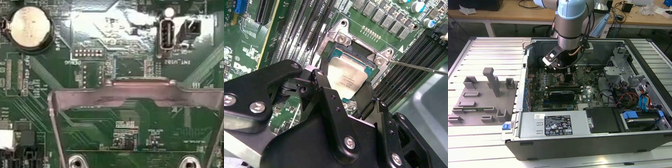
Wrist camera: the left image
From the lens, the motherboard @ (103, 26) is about 17.3 cm away.
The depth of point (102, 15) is 17.4 cm.
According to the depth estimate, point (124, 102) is 16.7 cm from the camera.
